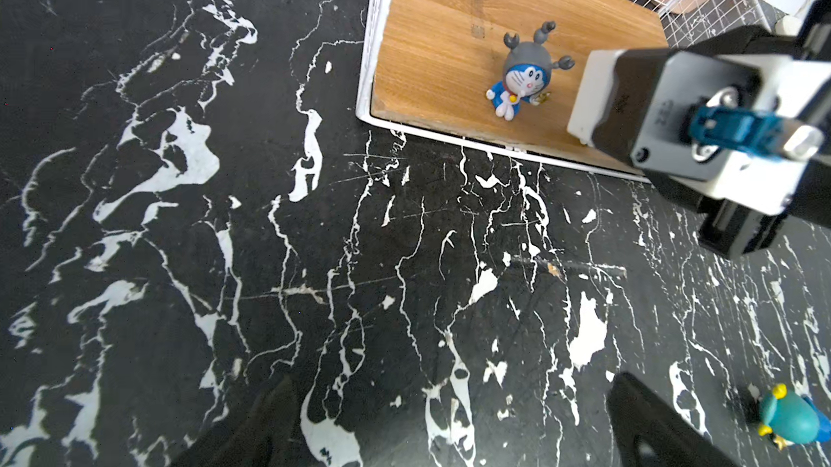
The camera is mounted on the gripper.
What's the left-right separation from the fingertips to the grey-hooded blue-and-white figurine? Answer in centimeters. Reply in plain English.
Roughly 4.3 cm to the right for the grey-hooded blue-and-white figurine.
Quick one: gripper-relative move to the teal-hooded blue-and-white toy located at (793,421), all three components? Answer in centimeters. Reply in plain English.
That's 22.0 cm to the right, 12.3 cm down and 6.7 cm forward.
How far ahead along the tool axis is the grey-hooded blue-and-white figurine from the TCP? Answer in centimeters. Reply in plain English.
Looks like 13.7 cm.
